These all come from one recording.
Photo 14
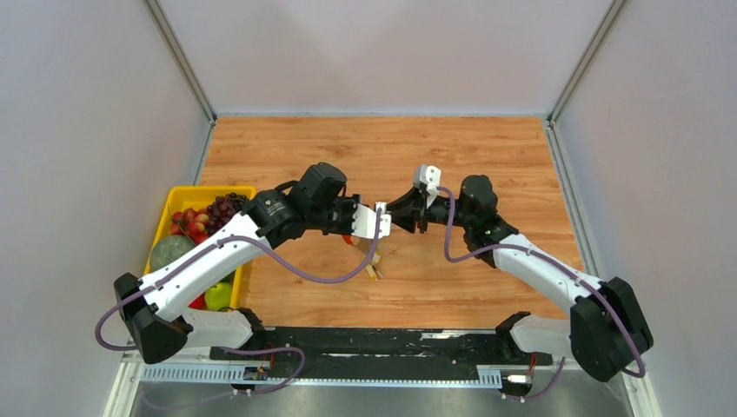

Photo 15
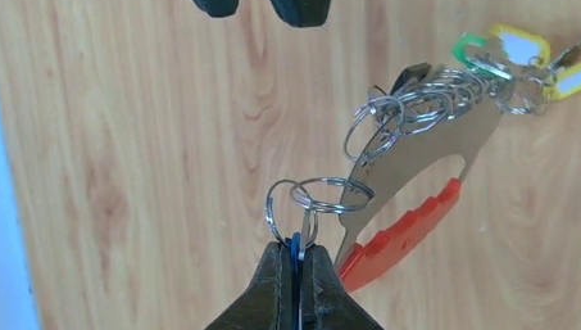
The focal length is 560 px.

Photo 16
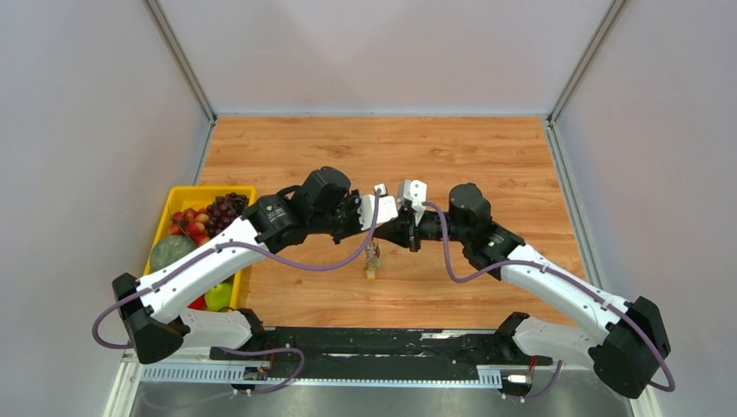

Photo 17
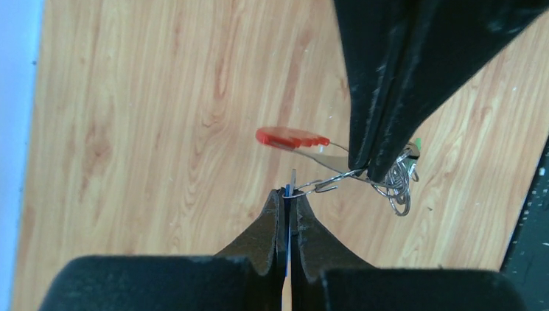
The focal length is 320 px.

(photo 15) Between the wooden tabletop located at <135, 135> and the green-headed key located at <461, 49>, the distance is two hundred ninety-three millimetres.
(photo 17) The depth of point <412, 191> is three hundred thirty-seven millimetres.
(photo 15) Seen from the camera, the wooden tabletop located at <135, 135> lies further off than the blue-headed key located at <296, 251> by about three hundred fifty-six millimetres.
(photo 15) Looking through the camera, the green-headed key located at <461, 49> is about three hundred twenty-five millimetres away.
